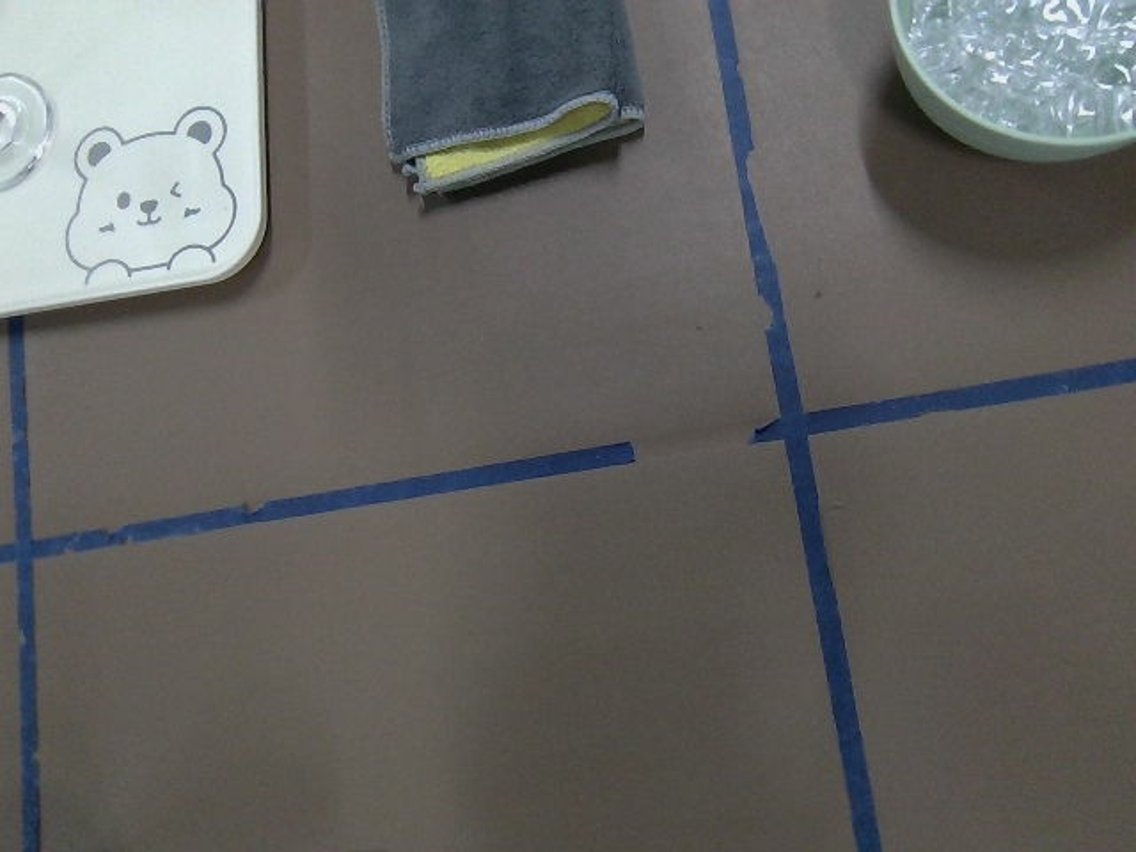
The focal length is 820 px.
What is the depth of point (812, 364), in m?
0.367
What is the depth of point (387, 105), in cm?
41.0
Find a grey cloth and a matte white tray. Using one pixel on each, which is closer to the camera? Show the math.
Grey cloth: pixel (474, 70), depth ~ 40.0 cm
Matte white tray: pixel (139, 199), depth ~ 44.3 cm
Depths: 40.0 < 44.3
Closer: grey cloth
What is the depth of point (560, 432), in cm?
38.4
